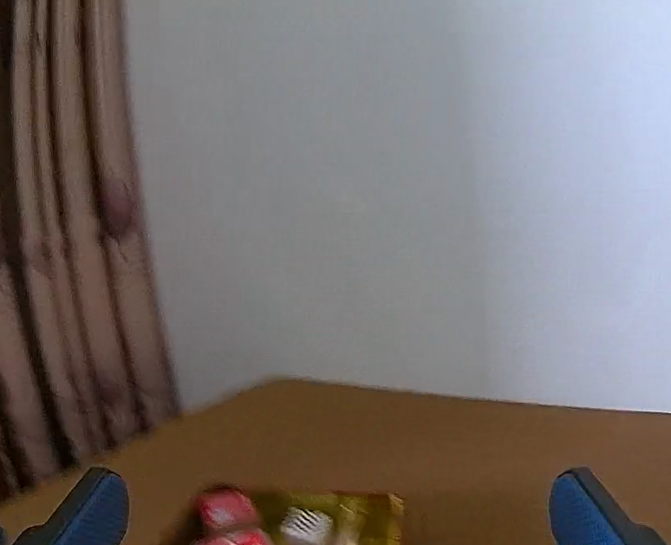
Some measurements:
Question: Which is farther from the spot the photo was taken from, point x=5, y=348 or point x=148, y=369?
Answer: point x=148, y=369

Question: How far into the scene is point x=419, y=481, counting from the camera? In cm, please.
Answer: 48.1

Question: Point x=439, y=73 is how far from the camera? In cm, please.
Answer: 64.0

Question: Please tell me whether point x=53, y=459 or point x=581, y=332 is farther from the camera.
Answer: point x=53, y=459

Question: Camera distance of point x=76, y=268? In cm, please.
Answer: 92.0

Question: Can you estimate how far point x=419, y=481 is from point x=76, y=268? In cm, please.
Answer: 78.7

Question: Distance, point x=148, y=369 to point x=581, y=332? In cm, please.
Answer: 85.3

